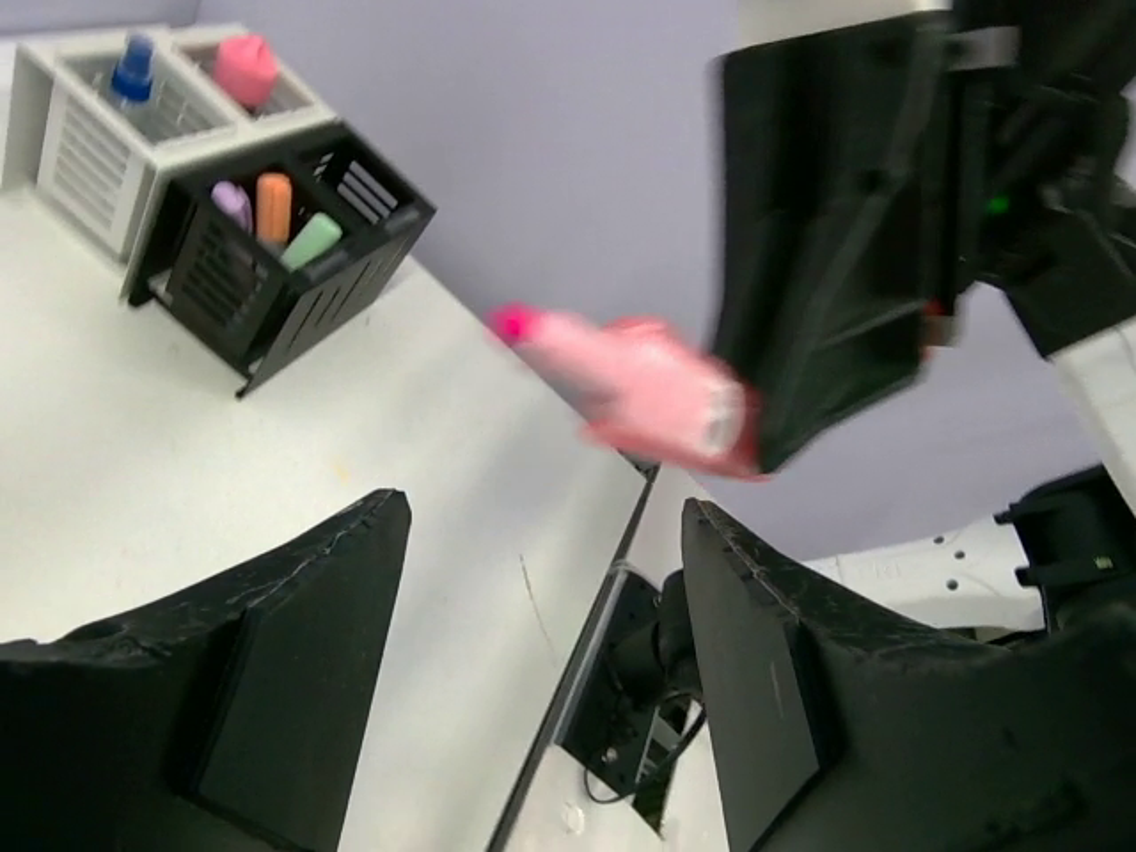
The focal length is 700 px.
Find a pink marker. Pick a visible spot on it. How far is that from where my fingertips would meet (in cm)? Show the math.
Where the fingertips would meet: at (539, 510), depth ≈ 14.9 cm
Pink marker: at (664, 403), depth ≈ 14.2 cm
Ahead = object depth - fingertip depth = 14.2 - 14.9 = -0.7 cm
Right of the fingertips ≈ 2.6 cm
Down from the fingertips ≈ -2.2 cm
Distance = √(ahead² + right² + down²) = √((-0.7)² + 2.6² + (-2.2)²) = 3.5 cm
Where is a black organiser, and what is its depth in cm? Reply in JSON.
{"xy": [258, 311], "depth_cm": 48.4}
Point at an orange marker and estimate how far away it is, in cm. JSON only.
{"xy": [274, 187], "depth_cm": 49.2}
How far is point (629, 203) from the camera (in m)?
0.691
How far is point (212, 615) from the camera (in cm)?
8.1
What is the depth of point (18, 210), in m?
0.500
